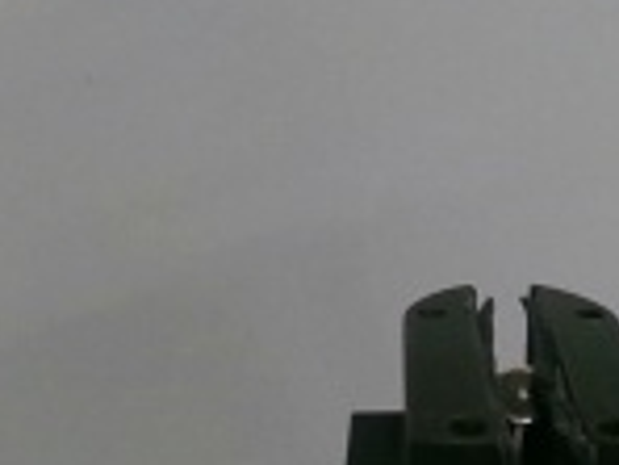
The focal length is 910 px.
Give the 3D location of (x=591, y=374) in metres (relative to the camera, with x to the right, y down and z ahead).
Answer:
(0.027, 0.014, 0.085)

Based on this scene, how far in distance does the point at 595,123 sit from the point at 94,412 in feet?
0.356

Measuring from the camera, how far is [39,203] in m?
0.170

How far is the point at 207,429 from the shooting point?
150 mm

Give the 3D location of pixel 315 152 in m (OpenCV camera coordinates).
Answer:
(0.002, -0.015, 0.175)

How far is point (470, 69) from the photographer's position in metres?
0.184

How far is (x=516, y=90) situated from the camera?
182 mm

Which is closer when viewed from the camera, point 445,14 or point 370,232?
point 370,232

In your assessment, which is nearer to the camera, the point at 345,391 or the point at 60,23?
the point at 345,391

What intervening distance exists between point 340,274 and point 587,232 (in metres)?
0.047

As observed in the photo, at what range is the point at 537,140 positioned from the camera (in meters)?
0.176

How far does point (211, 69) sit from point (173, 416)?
0.230 ft

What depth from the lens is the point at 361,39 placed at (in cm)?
18.7

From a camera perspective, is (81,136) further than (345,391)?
Yes

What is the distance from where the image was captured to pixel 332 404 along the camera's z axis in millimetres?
151

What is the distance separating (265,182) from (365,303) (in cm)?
3.0

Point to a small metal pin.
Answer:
(516, 383)

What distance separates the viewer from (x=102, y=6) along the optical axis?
191mm
